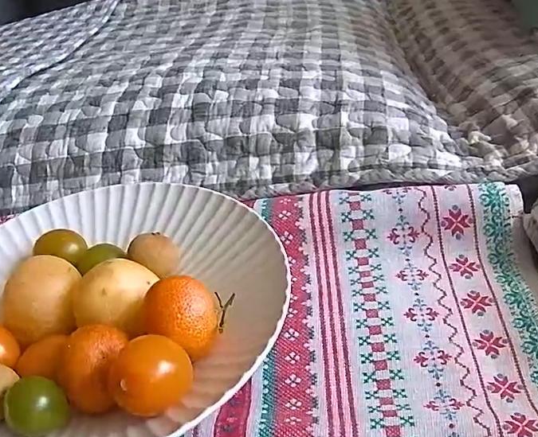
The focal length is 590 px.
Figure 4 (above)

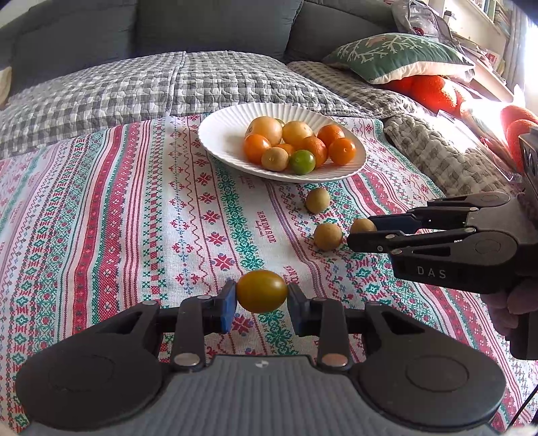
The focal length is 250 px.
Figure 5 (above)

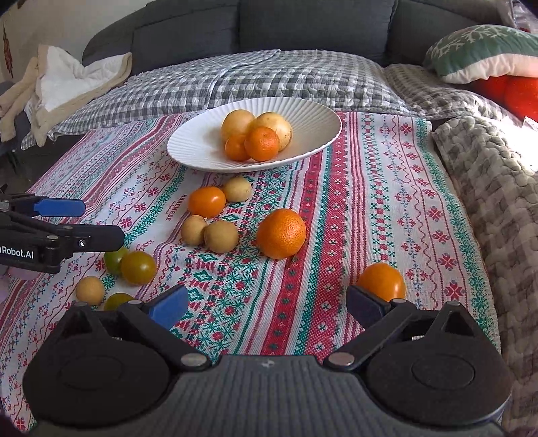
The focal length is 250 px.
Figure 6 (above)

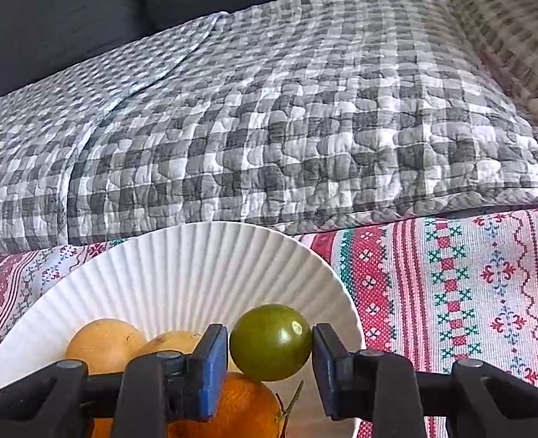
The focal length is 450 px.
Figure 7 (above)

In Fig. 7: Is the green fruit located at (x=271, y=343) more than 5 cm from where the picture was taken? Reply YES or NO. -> YES.
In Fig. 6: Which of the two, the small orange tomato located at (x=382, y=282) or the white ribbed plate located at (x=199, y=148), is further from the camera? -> The white ribbed plate.
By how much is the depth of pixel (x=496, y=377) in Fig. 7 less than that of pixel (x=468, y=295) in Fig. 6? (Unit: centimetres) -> 5.8 cm.
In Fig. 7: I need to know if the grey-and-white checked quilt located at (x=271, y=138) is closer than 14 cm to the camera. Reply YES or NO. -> NO.
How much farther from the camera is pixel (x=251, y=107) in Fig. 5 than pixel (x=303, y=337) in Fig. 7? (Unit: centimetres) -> 21.7 cm.
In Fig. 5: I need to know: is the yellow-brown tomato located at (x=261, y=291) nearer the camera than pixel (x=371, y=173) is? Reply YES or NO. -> YES.
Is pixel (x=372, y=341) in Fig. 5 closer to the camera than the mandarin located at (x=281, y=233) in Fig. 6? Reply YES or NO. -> YES.
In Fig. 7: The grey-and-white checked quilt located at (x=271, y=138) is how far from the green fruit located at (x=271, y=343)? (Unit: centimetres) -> Approximately 19.3 cm.
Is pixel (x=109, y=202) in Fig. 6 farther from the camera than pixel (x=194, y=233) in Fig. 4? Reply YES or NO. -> NO.
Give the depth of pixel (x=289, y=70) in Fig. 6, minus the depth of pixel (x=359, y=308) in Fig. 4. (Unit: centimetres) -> 12.4 cm.
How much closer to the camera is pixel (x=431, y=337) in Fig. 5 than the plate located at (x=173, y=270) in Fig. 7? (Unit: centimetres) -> 19.5 cm.
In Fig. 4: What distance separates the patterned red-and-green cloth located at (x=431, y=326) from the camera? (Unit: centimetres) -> Approximately 28.4 cm.
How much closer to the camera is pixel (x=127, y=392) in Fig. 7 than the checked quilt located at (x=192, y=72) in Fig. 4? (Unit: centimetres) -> 38.5 cm.
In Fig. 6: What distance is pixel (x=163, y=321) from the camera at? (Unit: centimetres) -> Approximately 9.6 cm.
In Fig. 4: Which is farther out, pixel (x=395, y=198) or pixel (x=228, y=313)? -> Pixel (x=395, y=198).
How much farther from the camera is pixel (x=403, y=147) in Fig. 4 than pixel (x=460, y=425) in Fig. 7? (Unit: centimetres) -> 29.3 cm.
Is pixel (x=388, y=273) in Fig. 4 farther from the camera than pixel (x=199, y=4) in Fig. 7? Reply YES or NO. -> NO.
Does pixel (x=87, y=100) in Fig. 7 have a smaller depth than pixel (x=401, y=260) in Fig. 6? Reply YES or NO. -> NO.
